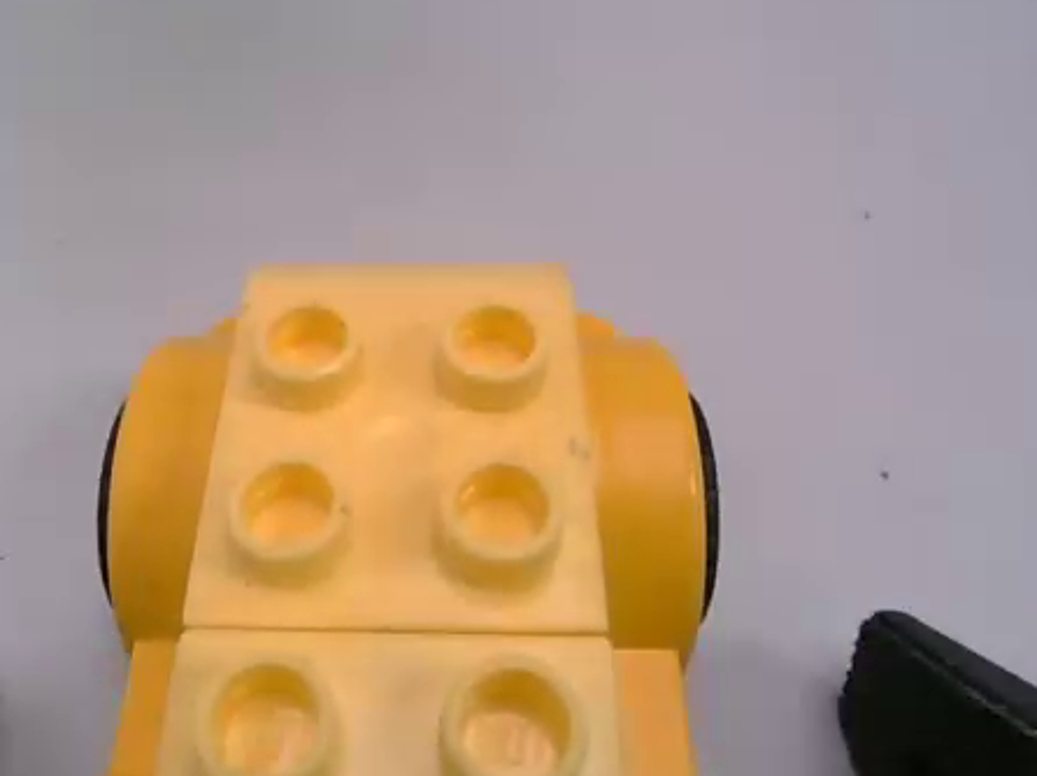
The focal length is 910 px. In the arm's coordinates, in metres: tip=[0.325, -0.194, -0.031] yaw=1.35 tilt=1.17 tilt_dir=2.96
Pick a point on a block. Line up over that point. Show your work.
Block: at (331, 760)
Going straight down, the gripper lands at: (415, 674)
Error right in the picture ≈ -0.003 m
Error up in the picture ≈ -0.017 m
Picture right, in the arm's axes = (cos(yaw), sin(yaw)) = (cos(1.35), sin(1.35)) = (0.219, 0.976)
Picture up, in the arm's axes = (-sin(yaw), cos(yaw)) = (-0.976, 0.219)
Move = error right × picture right + error up × picture up = -0.003 × (0.219, 0.976) + (-0.017) × (-0.976, 0.219) = (0.016, -0.007) m
Target = tip + move = (0.325, -0.194) + (0.016, -0.007) = (0.341, -0.201) m
Length of the move = √(0.016² + (-0.007)²) = 0.017 m
Lined up before the move (within 0.02 m)? 0.017 < 0.02, so yes
